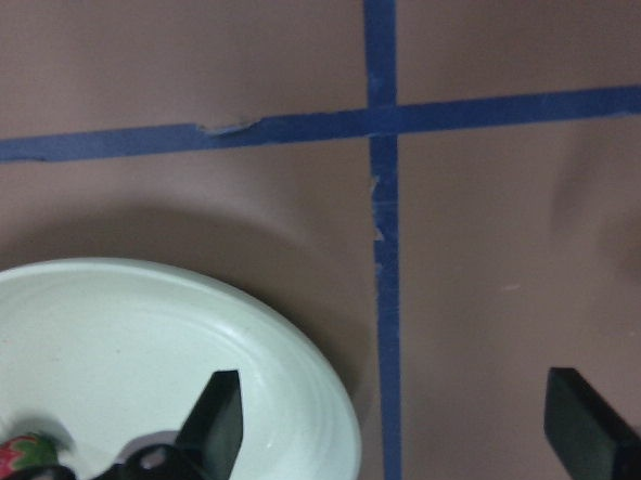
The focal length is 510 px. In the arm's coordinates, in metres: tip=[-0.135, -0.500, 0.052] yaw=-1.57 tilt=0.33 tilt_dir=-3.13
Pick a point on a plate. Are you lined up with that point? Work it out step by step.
Plate: at (114, 344)
Spot straight below the gripper: (385, 284)
Gap right in the picture ≈ -0.114 m
Gap up in the picture ≈ -0.023 m
Picture right, in the arm's axes = (cos(yaw), sin(yaw)) = (cos(-1.57), sin(-1.57)) = (0.001, -1.000)
Picture up, in the arm's axes = (-sin(yaw), cos(yaw)) = (1.000, 0.001)
Move = gap right × picture right + gap up × picture up = -0.114 × (0.001, -1.000) + (-0.023) × (1.000, 0.001) = (-0.023, 0.114) m
Target = tip + move = (-0.135, -0.500) + (-0.023, 0.114) = (-0.158, -0.386) m
Distance to move = √((-0.023)² + 0.114²) = 0.116 m
Lined up (within 0.02 m)? 0.116 ≥ 0.02, so no
